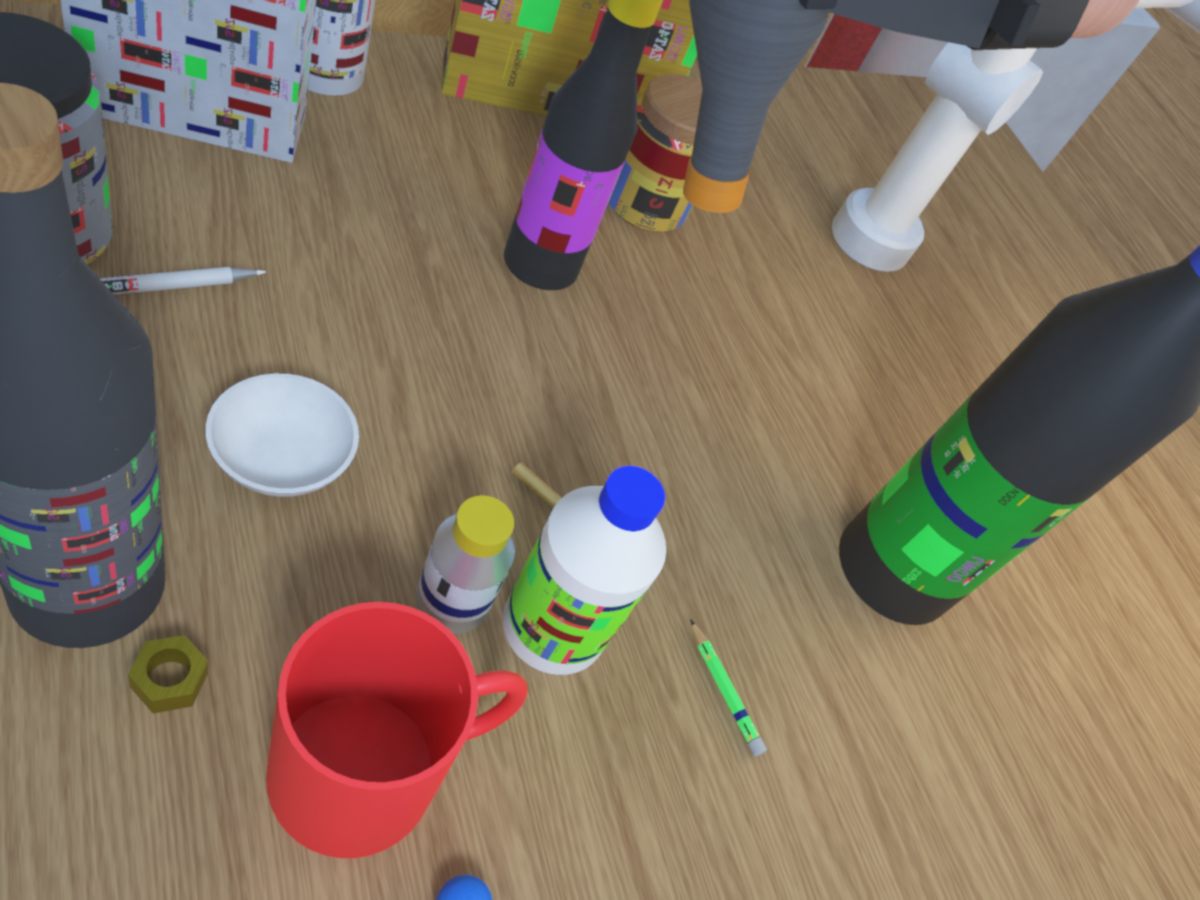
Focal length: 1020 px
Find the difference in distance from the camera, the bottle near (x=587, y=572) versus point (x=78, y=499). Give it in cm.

Close to 9.2 cm.

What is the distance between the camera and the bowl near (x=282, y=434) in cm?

It's 62.2 cm away.

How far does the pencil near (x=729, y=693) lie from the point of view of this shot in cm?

About 60.8 cm from the camera.

